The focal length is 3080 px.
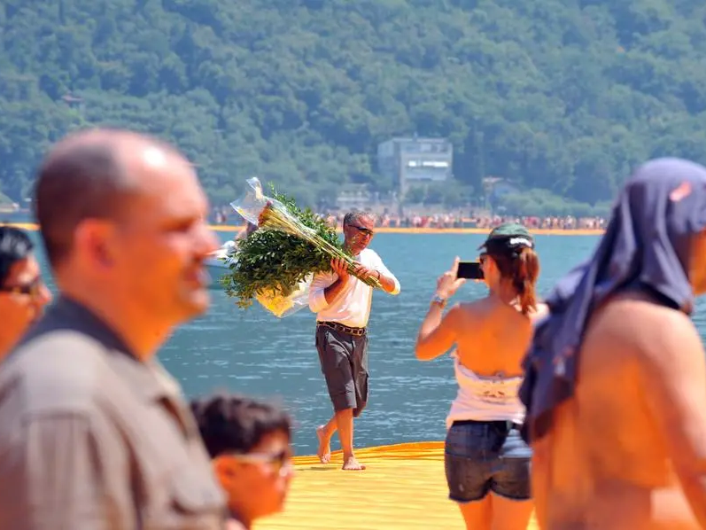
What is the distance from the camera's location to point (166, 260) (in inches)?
169

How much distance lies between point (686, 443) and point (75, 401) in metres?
2.27

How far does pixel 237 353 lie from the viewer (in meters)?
61.0

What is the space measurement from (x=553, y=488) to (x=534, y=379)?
1.07 feet

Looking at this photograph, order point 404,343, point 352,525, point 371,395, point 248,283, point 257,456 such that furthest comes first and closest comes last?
1. point 404,343
2. point 371,395
3. point 248,283
4. point 352,525
5. point 257,456

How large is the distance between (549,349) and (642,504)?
19.1 inches

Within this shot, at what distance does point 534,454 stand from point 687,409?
0.77m

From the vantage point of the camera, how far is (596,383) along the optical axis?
20.2 ft

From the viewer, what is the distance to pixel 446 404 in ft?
138

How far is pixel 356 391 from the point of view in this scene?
2011cm

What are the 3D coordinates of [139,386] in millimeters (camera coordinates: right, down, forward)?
(-290, 166, 4195)

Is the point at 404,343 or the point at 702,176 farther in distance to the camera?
the point at 404,343

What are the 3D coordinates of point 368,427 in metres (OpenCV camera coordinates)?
(0.18, 1.91, 36.22)

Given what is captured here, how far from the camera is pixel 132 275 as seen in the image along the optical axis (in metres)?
4.26

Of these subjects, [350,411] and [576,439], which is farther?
[350,411]

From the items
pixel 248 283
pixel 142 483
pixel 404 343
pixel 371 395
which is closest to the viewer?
pixel 142 483

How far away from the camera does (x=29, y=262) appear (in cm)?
646

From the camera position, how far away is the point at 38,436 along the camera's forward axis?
12.6 feet

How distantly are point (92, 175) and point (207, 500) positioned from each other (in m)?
0.48

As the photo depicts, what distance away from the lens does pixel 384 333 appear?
70.2 m

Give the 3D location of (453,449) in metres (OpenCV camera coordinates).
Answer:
(0.34, 0.63, 10.56)

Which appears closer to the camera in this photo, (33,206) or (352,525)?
(33,206)

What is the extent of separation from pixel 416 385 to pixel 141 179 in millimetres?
43386
